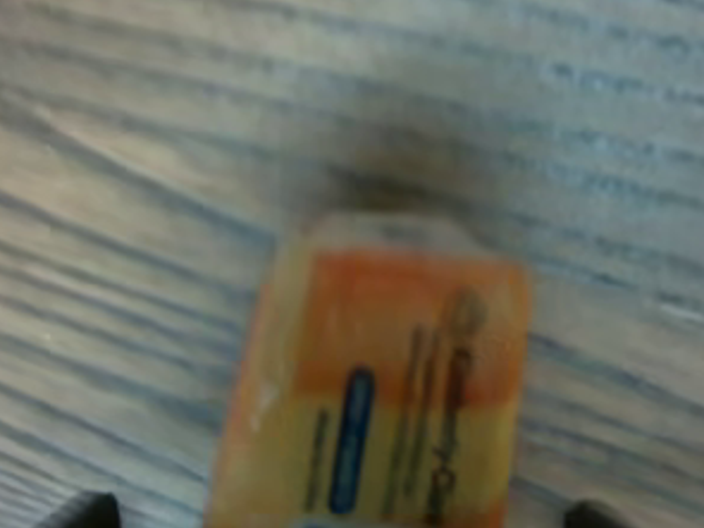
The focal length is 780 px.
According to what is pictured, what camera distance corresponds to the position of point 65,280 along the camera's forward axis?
0.416ft

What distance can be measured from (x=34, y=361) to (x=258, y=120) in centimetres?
5.5

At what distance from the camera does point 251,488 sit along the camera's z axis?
0.240 ft

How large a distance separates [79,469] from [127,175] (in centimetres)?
4.9

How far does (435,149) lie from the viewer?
120 mm

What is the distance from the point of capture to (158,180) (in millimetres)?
124

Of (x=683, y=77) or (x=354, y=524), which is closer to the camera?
(x=354, y=524)

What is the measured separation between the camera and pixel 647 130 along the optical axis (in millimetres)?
117

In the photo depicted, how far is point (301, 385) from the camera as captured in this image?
0.071 meters

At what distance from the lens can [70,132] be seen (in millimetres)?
125

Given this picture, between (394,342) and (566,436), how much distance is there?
62 millimetres

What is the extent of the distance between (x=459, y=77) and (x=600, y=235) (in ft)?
0.107

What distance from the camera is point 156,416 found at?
0.416 ft

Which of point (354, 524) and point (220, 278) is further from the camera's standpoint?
point (220, 278)

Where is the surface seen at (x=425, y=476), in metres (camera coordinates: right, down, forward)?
(0.007, 0.019, 0.071)

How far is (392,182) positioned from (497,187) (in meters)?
0.016

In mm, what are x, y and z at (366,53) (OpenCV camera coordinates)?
(2, -33, 120)

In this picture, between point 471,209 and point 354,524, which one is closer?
point 354,524

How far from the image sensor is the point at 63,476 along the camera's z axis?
0.129m

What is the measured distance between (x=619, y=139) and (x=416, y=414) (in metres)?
0.067

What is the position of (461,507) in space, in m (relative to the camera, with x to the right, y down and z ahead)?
(0.010, 0.022, 0.071)
